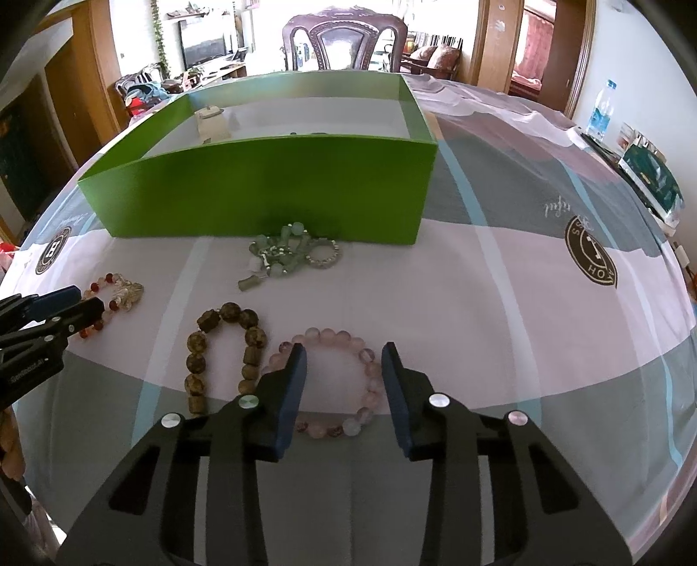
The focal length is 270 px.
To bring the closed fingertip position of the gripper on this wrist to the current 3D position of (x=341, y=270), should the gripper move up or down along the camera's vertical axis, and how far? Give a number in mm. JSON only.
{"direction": "up", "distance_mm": 44}

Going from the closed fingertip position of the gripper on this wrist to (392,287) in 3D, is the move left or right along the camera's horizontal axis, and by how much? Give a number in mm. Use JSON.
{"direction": "right", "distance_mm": 26}

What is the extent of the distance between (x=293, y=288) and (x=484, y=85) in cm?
226.4

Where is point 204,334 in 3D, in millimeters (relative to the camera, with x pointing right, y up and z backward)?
(-78, -29, -134)

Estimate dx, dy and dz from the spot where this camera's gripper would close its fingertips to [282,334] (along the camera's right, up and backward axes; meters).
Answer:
(-0.033, 0.010, -0.006)

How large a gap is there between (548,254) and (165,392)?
0.913ft

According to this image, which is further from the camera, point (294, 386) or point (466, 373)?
point (466, 373)

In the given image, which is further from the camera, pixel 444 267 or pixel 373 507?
pixel 444 267

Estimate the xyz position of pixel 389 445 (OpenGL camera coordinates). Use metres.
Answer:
(0.020, -0.072, -0.103)

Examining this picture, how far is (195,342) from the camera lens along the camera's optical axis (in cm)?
12.5

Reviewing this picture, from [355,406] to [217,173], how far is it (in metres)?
0.142

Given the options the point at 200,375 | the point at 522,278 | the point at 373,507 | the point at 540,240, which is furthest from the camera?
the point at 540,240

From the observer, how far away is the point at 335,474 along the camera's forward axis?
0.096m

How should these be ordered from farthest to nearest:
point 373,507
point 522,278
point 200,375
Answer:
point 522,278 > point 200,375 > point 373,507

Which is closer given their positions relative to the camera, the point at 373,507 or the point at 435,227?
the point at 373,507

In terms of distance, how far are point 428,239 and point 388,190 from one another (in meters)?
0.056

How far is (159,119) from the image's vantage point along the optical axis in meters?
0.208

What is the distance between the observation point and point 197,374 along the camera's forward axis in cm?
12.0

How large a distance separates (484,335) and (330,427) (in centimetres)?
9.4

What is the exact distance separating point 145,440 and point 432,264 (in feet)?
0.551

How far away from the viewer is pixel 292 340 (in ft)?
0.438

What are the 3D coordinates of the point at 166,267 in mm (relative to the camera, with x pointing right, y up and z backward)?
(-128, 11, -162)

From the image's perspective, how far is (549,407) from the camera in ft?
0.342

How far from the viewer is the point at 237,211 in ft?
0.509

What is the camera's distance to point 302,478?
0.094m

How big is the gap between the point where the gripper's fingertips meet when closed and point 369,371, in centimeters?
1.4

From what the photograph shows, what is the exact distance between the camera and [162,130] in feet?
0.724
